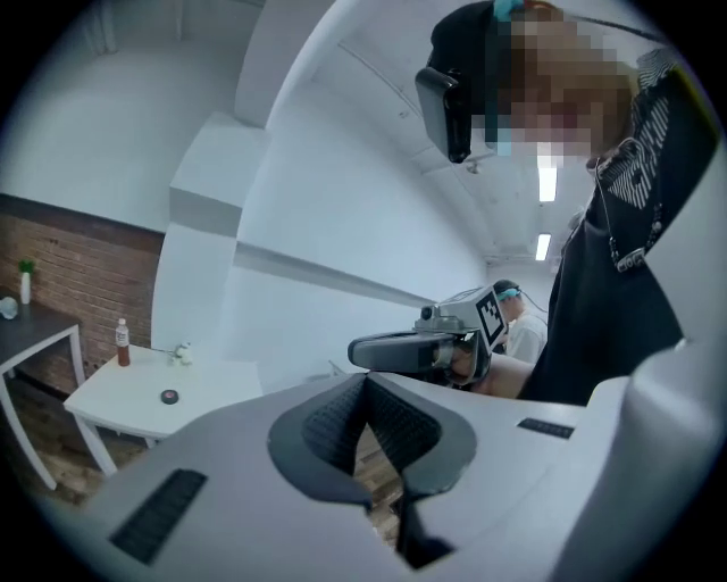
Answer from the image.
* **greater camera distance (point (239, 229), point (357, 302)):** Point (357, 302).
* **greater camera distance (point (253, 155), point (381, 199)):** Point (381, 199).
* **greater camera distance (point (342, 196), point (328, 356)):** Point (328, 356).
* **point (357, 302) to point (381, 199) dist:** 90.3cm.
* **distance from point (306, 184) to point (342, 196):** 27.3cm.
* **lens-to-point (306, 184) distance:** 94.7cm.
